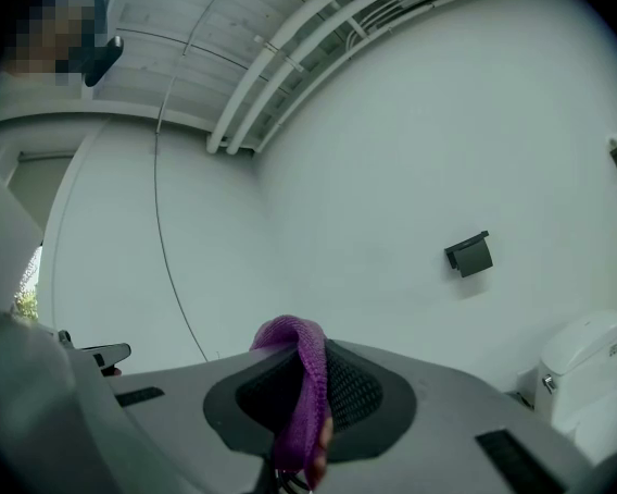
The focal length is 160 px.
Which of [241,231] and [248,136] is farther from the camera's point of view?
[248,136]

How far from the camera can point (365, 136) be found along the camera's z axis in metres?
0.852

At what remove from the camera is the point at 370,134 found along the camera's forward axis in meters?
0.828

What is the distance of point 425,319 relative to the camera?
2.145 feet

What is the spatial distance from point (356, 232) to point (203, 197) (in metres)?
1.097

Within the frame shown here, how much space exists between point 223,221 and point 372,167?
1.044 metres

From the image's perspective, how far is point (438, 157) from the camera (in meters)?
0.608

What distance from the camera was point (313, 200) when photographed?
1111mm

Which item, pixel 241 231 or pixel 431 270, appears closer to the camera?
pixel 431 270

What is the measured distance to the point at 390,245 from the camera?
0.781 metres

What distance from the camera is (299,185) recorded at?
1202 mm

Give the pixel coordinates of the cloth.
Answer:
[313,396]

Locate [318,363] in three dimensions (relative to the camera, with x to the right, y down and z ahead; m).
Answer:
(0.006, 0.071, 0.086)

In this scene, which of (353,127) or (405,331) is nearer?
(405,331)

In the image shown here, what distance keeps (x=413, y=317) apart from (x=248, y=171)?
5.919ft

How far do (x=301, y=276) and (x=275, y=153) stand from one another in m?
1.129

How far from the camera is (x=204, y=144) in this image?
1.280 m

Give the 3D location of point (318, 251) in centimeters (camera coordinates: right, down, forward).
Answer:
(6.9, 3.2, 108.1)
